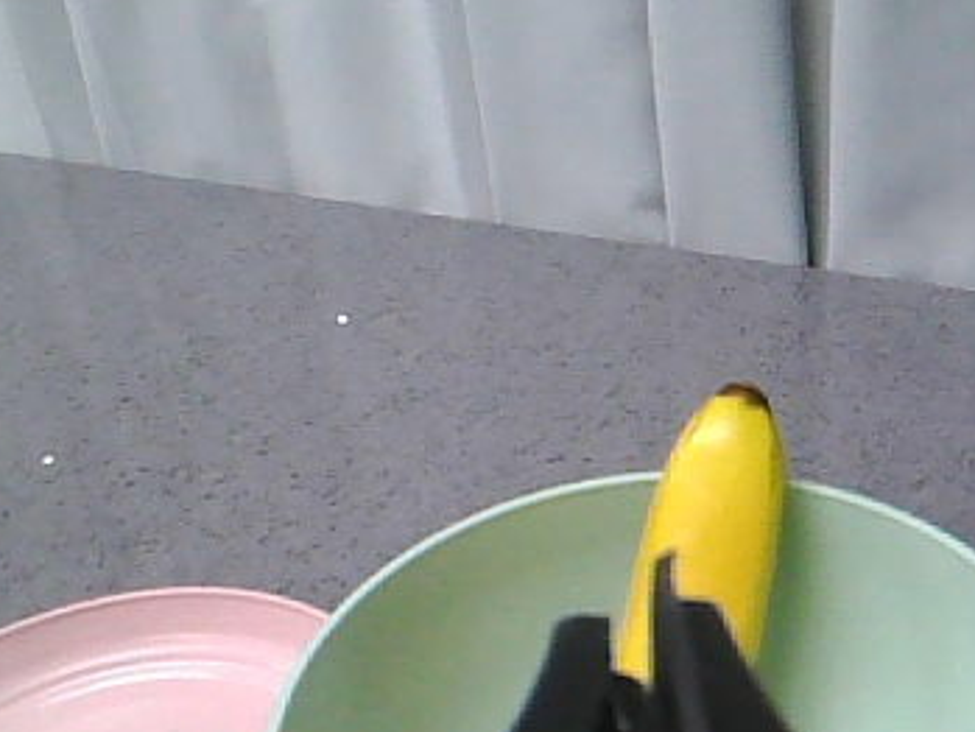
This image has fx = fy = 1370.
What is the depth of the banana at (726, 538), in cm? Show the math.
Real size ~ 3.7 cm
Edges: (646, 522), (775, 549)
Size in pixels = sqrt((775 - 646)**2 + (549 - 522)**2) = 132 px
Depth = focal length * real size / size in pixels = 1370 * 3.7 / 132 = 38.4 cm
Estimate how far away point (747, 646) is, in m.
0.383
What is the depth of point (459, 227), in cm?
85.2
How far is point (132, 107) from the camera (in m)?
0.938
